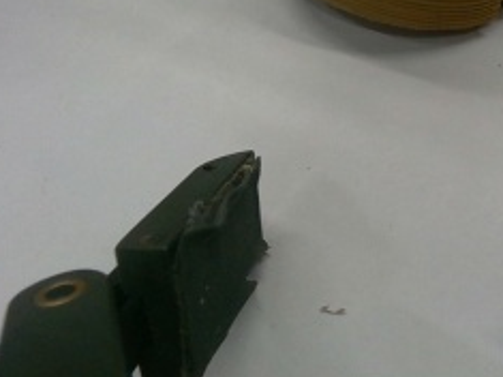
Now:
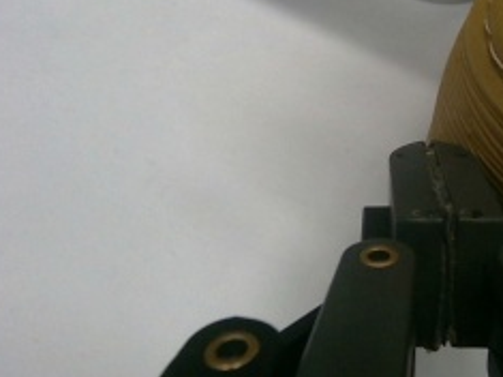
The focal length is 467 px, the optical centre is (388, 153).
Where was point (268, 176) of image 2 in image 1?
[194, 16]
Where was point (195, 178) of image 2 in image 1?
[129, 26]
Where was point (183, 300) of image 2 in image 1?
[128, 106]
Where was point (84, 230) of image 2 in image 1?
[31, 72]
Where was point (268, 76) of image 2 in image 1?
out of view
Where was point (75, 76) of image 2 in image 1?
out of view
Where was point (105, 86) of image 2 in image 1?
out of view
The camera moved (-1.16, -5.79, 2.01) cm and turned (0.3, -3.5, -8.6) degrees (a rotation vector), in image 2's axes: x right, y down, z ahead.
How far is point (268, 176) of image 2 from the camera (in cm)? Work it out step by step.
Same point in image 1: (194, 16)
Lens distortion: small
With the camera's turn undone = (194, 16) rotated by (-0.3, 3.5, 8.6) degrees = (249, -3)
Parallax in y = -3 - 176 = -179 px
Pixels from centre = -3 - 153 = -156 px
Depth = (focal length * move down - pixels from centre * move ahead) / parallax = (467 * (-5.79) - (-156) * 2.01) / (-179) = (-2703.93 - (-313.56)) / (-179) = -2390.37 / (-179) = 13.4 cm
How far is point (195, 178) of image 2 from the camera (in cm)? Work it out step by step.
Same point in image 1: (129, 26)
Lens distortion: small
With the camera's turn undone = (129, 26) rotated by (-0.3, 3.5, 8.6) degrees = (186, -2)
Parallax in y = -2 - 178 = -180 px
Pixels from centre = -2 - 153 = -155 px
Depth = (focal length * move down - pixels from centre * move ahead) / parallax = (467 * (-5.79) - (-155) * 2.01) / (-180) = (-2703.93 - (-311.55)) / (-180) = -2392.38 / (-180) = 13.3 cm
